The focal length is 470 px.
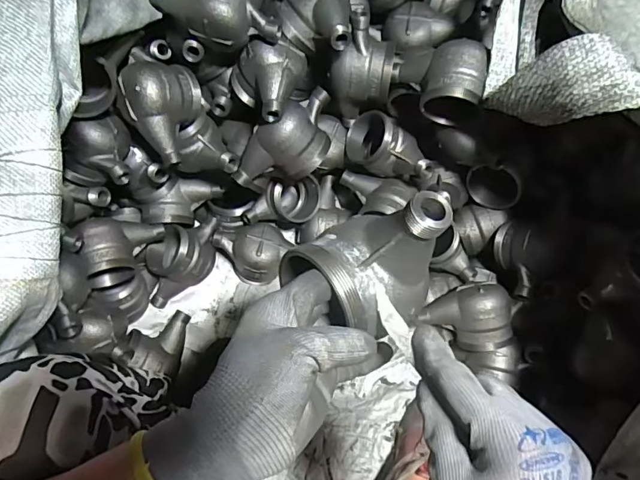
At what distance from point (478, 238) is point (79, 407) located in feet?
1.868

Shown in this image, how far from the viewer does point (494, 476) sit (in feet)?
0.728

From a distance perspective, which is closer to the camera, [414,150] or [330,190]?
[414,150]

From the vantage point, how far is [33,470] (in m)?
0.256

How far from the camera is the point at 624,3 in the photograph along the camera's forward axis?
1.825 feet

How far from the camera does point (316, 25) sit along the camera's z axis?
580mm

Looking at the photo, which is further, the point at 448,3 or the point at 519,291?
the point at 448,3

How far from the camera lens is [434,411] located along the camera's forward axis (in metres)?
0.261

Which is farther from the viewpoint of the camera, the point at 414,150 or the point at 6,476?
the point at 414,150

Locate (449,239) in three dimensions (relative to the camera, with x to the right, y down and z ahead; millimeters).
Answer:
(190, 0, 690)

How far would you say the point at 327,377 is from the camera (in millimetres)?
292

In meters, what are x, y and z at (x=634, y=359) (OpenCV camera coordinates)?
(0.382, 0.145, 0.573)

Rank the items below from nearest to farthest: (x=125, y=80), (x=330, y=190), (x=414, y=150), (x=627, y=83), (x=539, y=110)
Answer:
1. (x=627, y=83)
2. (x=539, y=110)
3. (x=125, y=80)
4. (x=414, y=150)
5. (x=330, y=190)

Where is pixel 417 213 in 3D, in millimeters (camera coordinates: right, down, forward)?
(53, -15, 258)

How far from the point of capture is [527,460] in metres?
0.216

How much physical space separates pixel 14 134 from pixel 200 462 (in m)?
0.265

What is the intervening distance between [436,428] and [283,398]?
0.090m

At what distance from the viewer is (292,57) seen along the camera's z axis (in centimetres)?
58.7

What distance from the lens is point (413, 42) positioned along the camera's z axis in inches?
26.48

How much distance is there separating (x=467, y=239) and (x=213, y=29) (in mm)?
448

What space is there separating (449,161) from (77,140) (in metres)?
0.497

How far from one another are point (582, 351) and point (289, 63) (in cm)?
52.3

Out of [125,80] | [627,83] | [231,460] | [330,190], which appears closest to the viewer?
[231,460]
